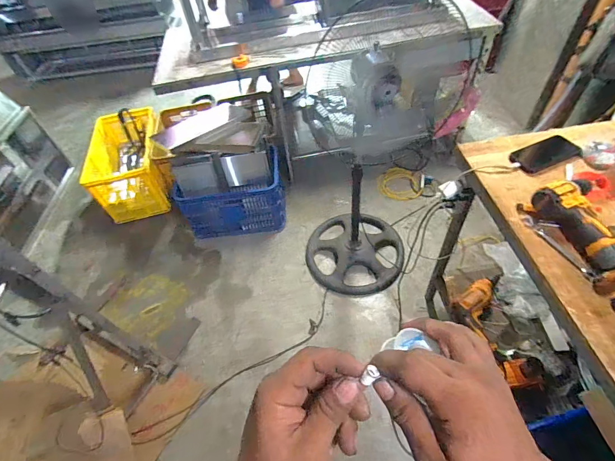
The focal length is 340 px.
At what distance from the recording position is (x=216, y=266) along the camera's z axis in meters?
1.765

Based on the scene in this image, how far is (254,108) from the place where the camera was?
2.187 meters

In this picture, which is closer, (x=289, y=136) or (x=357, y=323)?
(x=357, y=323)

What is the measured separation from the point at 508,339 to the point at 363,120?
1320mm

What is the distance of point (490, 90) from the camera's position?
2.349m

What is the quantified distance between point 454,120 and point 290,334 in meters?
1.446

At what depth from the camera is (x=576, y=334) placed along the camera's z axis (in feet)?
2.014

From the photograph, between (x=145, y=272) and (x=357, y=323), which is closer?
(x=357, y=323)

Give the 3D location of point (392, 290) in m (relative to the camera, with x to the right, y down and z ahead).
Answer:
(0.388, 0.271, 1.529)

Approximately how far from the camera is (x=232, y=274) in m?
1.723

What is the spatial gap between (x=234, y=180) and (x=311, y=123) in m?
0.637

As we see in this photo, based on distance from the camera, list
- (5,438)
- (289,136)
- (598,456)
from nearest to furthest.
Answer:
(598,456) → (5,438) → (289,136)

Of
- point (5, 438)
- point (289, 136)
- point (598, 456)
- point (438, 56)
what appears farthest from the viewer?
point (289, 136)

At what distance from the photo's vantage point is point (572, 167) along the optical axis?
32.64 inches

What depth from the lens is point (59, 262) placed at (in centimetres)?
188.7

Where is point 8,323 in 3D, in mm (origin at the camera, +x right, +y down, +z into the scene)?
(-893, 276, 1004)

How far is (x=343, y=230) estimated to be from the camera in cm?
177.2

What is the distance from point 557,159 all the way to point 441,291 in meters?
0.623

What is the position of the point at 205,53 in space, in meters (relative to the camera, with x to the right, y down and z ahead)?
(-0.468, -0.813, 1.550)

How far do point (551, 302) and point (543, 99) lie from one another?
67.93 inches

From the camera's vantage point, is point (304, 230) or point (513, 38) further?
point (513, 38)

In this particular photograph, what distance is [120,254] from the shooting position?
6.078 ft

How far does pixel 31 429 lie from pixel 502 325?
177.3 centimetres
